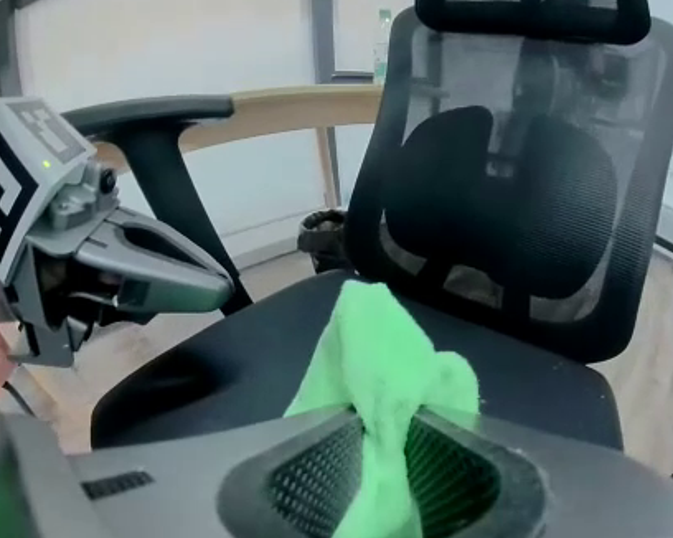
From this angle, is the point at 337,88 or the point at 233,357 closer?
the point at 233,357

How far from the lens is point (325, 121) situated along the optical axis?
1.715ft

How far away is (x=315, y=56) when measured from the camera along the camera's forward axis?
1.20 meters

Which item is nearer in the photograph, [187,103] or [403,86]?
[187,103]

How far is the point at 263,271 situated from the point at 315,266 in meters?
0.37

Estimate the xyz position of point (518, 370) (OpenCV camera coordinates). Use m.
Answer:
(0.205, 0.117, 0.222)

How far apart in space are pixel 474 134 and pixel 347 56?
4.763 ft

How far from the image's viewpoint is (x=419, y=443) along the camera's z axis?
0.285 ft

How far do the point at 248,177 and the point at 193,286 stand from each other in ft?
4.58

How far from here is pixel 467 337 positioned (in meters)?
0.29

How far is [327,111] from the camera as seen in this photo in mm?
501

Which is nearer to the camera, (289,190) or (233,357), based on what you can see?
(233,357)

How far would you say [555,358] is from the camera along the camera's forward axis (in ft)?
0.74

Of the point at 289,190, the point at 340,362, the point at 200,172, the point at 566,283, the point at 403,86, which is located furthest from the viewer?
the point at 289,190

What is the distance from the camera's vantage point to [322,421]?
8.7 cm

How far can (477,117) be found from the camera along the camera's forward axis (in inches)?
11.16

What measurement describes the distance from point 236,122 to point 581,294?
62.9 cm

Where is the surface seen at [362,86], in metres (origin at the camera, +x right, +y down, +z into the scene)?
(0.040, -0.399, 0.478)

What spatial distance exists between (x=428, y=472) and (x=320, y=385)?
0.07 meters

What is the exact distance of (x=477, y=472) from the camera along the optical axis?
2.11 inches

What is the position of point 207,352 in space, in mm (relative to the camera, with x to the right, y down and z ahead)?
(-158, 97, 283)

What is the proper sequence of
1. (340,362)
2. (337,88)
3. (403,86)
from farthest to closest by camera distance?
(337,88) > (403,86) > (340,362)

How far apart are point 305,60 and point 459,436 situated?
1690mm
